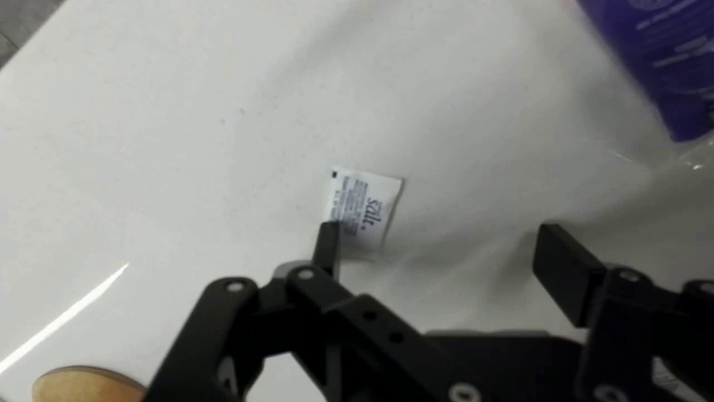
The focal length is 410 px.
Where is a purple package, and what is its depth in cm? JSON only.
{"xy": [664, 61], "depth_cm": 12.1}
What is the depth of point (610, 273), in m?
0.119
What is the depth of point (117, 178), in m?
0.150
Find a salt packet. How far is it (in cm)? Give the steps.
Position in the image: (368, 195)
Edge pixels: (324, 209), (389, 222)
Span in the image = √((389 - 324)² + (222 - 209)²) = 66 px
Actual span ≈ 2.6 cm
Distance = focal length · actual span / span in the image = 410 · 2.6 / 66 = 16.2 cm
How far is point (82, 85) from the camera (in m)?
0.137
